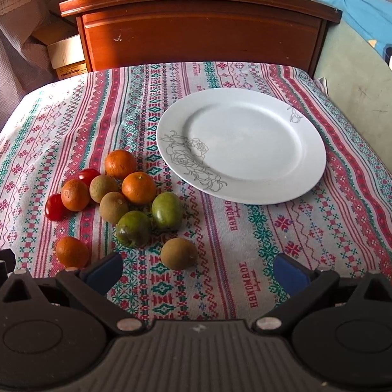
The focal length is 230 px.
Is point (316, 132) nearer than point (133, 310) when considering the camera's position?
No

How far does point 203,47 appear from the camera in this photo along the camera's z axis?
356mm

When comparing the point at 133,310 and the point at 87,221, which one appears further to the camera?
the point at 87,221

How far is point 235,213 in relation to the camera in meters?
0.21

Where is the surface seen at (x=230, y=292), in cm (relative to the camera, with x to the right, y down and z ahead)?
(2.7, 7.4, 17.1)

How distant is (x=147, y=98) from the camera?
0.31m

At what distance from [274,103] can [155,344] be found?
330 millimetres

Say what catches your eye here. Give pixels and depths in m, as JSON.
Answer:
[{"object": "wooden cabinet", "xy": [202, 36], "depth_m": 0.340}, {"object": "brown kiwi", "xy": [178, 253], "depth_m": 0.170}, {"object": "empty white plate", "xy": [297, 182], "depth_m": 0.226}]

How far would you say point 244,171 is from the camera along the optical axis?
241mm

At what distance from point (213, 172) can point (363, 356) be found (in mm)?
211

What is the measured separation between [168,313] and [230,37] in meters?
0.41

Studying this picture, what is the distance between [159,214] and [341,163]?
219 millimetres

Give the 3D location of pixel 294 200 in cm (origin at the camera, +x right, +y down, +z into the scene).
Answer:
(9.9, 0.4, 22.7)

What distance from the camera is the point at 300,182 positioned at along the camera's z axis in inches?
8.86

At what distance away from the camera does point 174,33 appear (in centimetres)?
33.2

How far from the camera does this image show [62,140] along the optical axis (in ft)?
0.88

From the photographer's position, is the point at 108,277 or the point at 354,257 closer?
the point at 108,277

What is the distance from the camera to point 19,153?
260 millimetres
